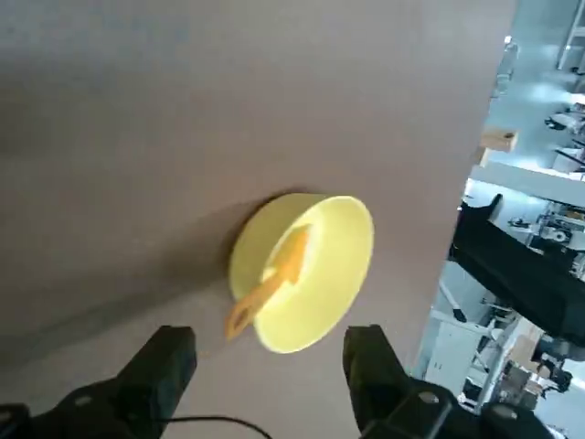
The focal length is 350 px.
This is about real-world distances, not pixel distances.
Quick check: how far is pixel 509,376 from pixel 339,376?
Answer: about 91 inches
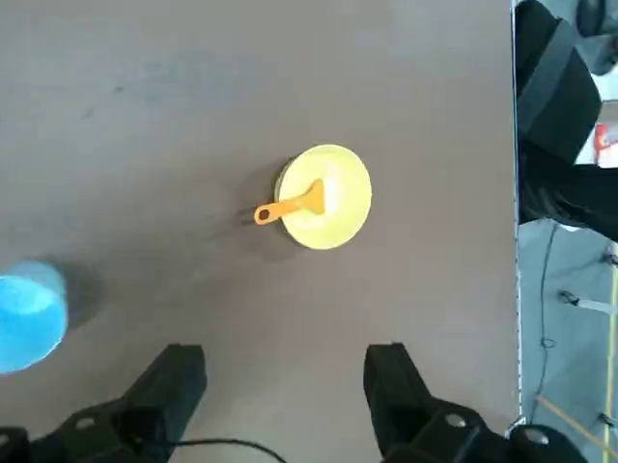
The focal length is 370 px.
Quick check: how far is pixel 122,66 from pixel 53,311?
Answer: about 9 inches
